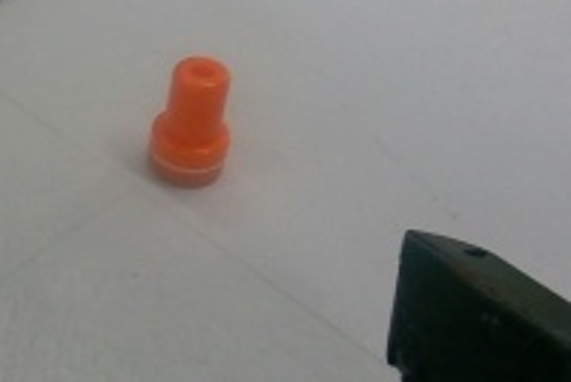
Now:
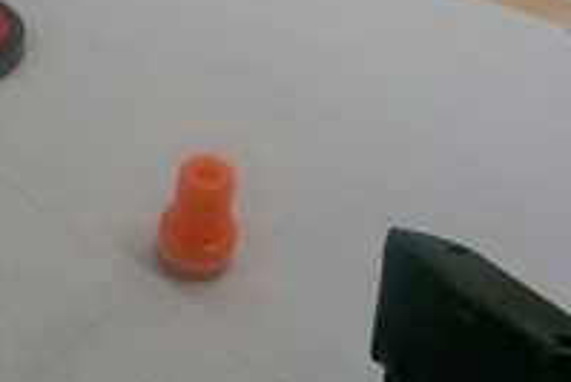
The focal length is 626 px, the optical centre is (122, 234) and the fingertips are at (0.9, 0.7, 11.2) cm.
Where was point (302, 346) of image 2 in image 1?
[291, 249]
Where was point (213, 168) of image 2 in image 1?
[207, 68]
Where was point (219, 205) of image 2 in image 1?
[212, 108]
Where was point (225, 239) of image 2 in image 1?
[217, 144]
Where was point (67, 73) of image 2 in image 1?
out of view
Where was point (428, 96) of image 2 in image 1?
[427, 35]
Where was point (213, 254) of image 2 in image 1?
[206, 157]
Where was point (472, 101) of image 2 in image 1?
[471, 42]
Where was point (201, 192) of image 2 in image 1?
[194, 89]
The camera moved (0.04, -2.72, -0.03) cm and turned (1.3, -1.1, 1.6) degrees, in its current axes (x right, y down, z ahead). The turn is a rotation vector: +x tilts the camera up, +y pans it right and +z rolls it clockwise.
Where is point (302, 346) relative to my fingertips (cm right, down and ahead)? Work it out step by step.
In image 1: (291, 249)
Lens distortion: small
Corrected for the turn = (291, 249) rotated by (-1.3, 1.1, -1.6) degrees = (305, 258)
Parallax in y = 258 - 346 = -88 px
Pixels from centre = 258 - 234 = 24 px
Depth = (focal length · move down - pixels from centre · move ahead) / parallax = (626 · (-2.72) - 24 · (-0.03)) / (-88) = (-1702.72 - (-0.72)) / (-88) = -1702 / (-88) = 19.3 cm
Right of the camera = (x - centre x) · depth / focal length = (302 - 122) · 19.3 / 626 = 5.5 cm
Down from the camera = (y - centre y) · depth / focal length = (346 - 234) · 19.3 / 626 = 3.5 cm
From the fingertips = (right, down, depth) - fingertips = (5.5, 3.5, 19.3) - (0.9, 0.7, 11.2) = (4.6, 2.8, 8.1) cm
Would closing now pinch that exact spot? no
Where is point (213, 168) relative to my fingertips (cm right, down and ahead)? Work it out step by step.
In image 1: (207, 68)
Lens distortion: small
Corrected for the turn = (207, 68) rotated by (-1.3, 1.1, -1.6) degrees = (214, 80)
Parallax in y = 80 - 168 = -88 px
Pixels from centre = 80 - 234 = -154 px
Depth = (focal length · move down - pixels from centre · move ahead) / parallax = (626 · (-2.72) - (-154) · (-0.03)) / (-88) = (-1702.72 - 4.62) / (-88) = -1707.34 / (-88) = 19.4 cm
Right of the camera = (x - centre x) · depth / focal length = (213 - 122) · 19.4 / 626 = 2.8 cm
Down from the camera = (y - centre y) · depth / focal length = (168 - 234) · 19.4 / 626 = -2.0 cm
From the fingertips = (right, down, depth) - fingertips = (2.8, -2.0, 19.4) - (0.9, 0.7, 11.2) = (1.9, -2.7, 8.2) cm
Would closing now pinch that exact spot? no
